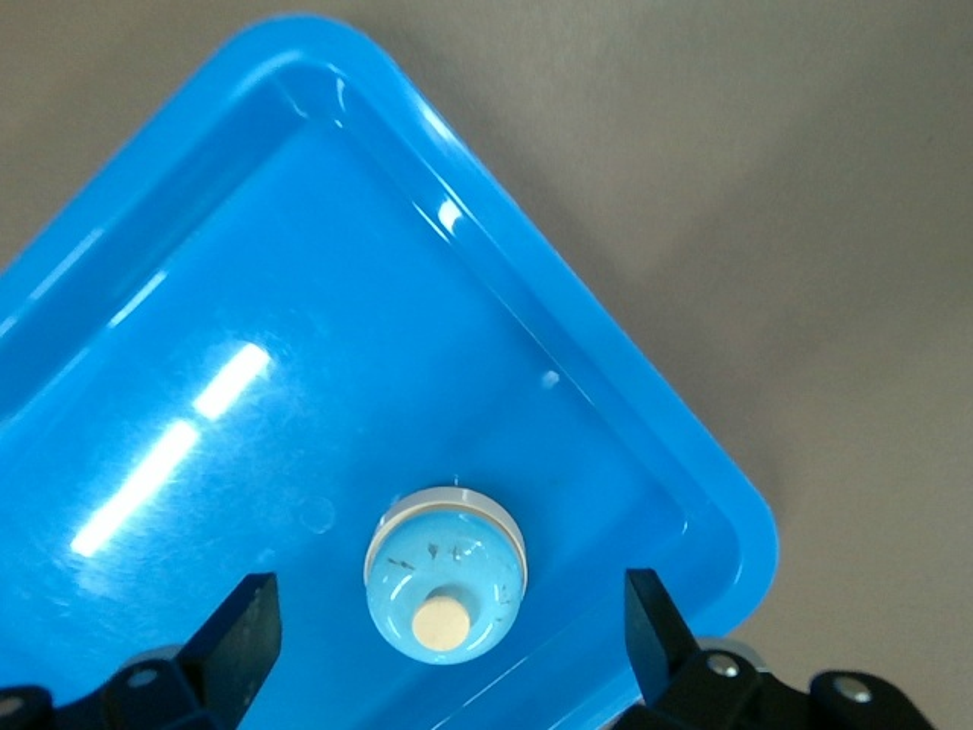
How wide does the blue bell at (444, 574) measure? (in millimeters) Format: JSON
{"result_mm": 62}

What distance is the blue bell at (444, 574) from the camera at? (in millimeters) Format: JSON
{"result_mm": 207}

